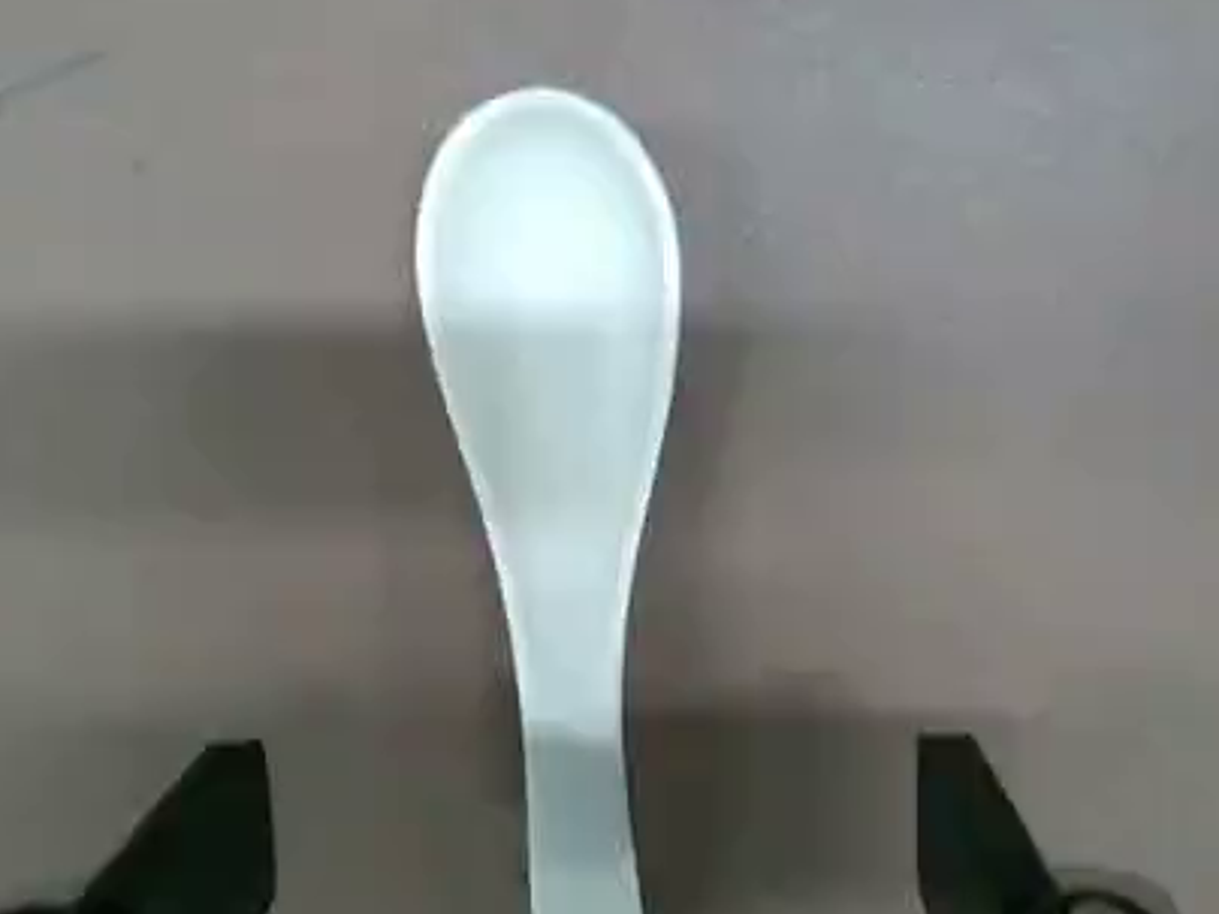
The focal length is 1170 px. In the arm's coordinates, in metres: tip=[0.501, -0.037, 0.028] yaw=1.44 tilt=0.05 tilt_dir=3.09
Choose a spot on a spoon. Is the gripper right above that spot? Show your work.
Spoon: at (550, 435)
Going straight down, the gripper lands at: (610, 711)
Error right in the image: about -0.007 m
Error up in the image: about 0.041 m
Image right, in the arm's axes = (cos(yaw), sin(yaw)) = (cos(1.44), sin(1.44)) = (0.130, 0.991)
Image up, in the arm's axes = (-sin(yaw), cos(yaw)) = (-0.991, 0.130)
Move = error right * image right + error up * image up = -0.007 * (0.130, 0.991) + 0.041 * (-0.991, 0.130) = (-0.042, -0.002) m
New position = tip + move = (0.501, -0.037) + (-0.042, -0.002) = (0.459, -0.039) m
Distance to move = sqrt((-0.042)^2 + (-0.002)^2) = 0.042 m
Lined up (within 0.02 m)? 0.042 >= 0.02, so no
